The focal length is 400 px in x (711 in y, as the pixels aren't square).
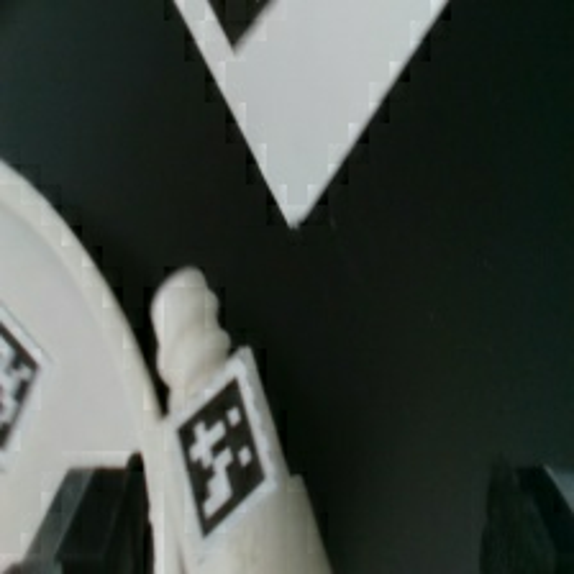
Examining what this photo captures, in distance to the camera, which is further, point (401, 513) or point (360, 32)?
point (360, 32)

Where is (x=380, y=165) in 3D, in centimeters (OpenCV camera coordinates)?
(3.9, -2.9, 17.6)

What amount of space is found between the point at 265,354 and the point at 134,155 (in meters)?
0.07

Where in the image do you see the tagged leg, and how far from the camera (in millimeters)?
[226,436], 120 millimeters

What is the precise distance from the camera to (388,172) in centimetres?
17.6

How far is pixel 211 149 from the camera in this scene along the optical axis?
168 millimetres

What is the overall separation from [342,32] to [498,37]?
0.249ft

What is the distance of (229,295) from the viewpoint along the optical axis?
16.0 cm

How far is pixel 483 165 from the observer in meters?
0.18

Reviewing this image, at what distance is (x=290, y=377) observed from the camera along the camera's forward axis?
15.9 centimetres

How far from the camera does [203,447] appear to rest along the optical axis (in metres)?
0.12

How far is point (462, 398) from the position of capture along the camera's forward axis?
16.6cm

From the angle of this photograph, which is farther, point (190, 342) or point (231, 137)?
point (231, 137)

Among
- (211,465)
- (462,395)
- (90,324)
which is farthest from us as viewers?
(462,395)

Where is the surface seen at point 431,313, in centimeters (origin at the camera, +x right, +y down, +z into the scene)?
(5.9, 0.7, 16.9)

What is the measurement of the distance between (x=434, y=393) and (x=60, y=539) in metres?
0.14

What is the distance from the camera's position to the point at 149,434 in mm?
134

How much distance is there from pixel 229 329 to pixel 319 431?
0.137 ft
